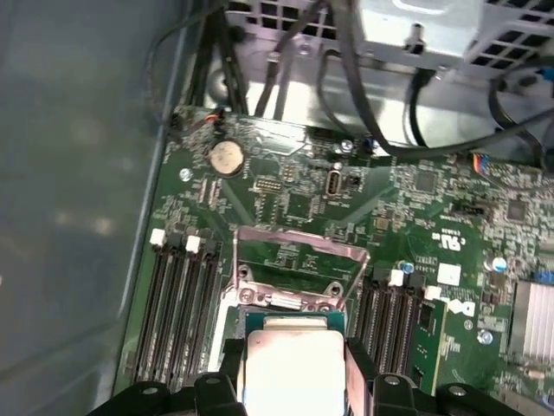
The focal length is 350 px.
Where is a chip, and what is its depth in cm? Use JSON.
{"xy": [516, 207], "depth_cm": 20.9}
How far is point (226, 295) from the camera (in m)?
0.203
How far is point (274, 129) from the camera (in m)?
0.214
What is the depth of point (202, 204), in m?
0.210
